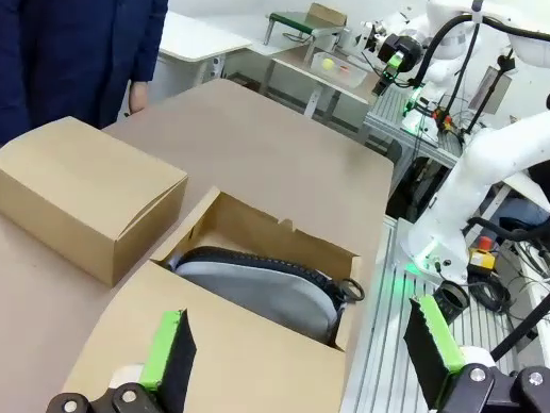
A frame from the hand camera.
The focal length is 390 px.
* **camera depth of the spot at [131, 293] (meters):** 0.364
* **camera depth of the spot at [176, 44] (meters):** 1.255
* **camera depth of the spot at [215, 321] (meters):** 0.381
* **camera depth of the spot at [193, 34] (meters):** 1.418
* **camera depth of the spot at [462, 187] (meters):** 0.841
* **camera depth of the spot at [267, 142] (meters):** 0.904
